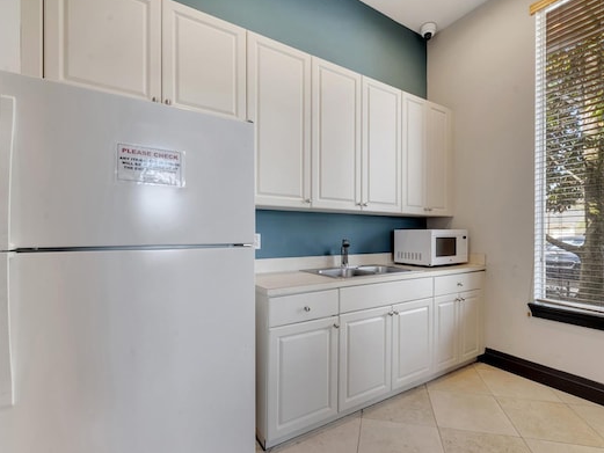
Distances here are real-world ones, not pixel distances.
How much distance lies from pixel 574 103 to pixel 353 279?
1967 mm

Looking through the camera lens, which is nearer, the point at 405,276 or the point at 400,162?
the point at 405,276

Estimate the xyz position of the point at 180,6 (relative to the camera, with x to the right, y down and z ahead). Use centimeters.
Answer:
(-61, -111, 164)

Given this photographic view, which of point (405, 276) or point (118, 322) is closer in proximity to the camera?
point (118, 322)

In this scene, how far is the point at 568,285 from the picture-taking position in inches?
79.5

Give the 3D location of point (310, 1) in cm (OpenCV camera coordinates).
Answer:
(7, -172, 239)

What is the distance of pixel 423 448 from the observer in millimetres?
1523

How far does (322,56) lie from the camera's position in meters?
2.44

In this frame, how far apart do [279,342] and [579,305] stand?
6.69 ft

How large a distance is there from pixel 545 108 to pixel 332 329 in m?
2.23

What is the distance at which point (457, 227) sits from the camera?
2741 mm

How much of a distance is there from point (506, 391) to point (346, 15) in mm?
3113

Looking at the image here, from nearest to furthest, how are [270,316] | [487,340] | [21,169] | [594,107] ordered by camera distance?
[21,169] < [270,316] < [594,107] < [487,340]

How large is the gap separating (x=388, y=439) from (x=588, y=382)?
57.3 inches

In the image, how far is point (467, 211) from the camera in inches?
104

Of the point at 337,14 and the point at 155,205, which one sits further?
the point at 337,14

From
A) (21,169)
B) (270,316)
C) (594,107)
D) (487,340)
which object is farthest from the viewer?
(487,340)

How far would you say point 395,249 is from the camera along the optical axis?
107 inches

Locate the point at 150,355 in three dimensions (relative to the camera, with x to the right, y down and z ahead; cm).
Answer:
(-51, 44, 110)

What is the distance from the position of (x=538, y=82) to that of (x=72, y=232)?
117 inches

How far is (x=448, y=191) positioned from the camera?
8.95 ft

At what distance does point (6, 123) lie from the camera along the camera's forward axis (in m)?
0.91

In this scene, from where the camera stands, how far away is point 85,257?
101cm
